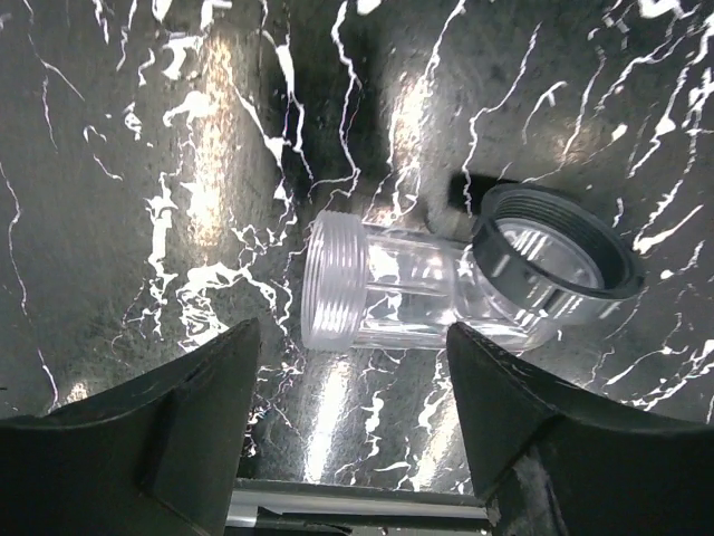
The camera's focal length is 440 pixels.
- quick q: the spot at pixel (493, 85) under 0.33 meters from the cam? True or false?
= true
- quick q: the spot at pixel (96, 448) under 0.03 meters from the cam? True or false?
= false
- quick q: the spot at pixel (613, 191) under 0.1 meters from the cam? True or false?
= false
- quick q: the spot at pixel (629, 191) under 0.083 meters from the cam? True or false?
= false
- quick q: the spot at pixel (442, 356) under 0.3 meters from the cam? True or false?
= true
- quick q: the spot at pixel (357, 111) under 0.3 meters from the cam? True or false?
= true
